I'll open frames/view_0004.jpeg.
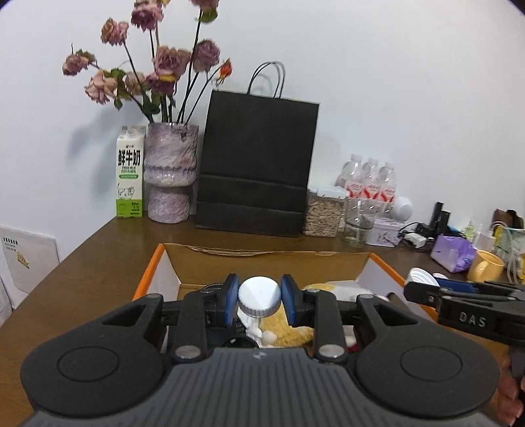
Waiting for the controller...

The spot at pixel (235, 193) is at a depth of 56.7 centimetres.
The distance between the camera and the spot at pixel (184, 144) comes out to 52.3 centimetres.
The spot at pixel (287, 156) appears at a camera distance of 55.1 centimetres.
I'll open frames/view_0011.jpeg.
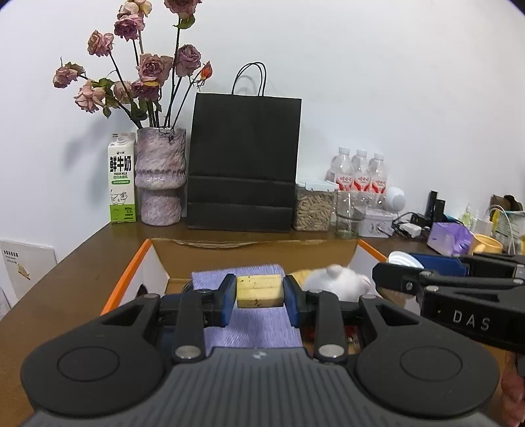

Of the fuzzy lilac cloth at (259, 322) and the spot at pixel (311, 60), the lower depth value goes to the fuzzy lilac cloth at (259, 322).
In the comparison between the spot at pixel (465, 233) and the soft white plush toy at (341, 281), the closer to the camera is the soft white plush toy at (341, 281).
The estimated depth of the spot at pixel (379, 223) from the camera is 61.7 centimetres.
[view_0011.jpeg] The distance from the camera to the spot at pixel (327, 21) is 55.4 centimetres.
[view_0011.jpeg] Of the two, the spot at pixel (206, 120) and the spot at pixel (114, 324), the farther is the spot at pixel (206, 120).
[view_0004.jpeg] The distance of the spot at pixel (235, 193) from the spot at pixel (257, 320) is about 36.6 centimetres.
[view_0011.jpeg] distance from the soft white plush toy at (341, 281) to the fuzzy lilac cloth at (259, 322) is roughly 8.5 centimetres
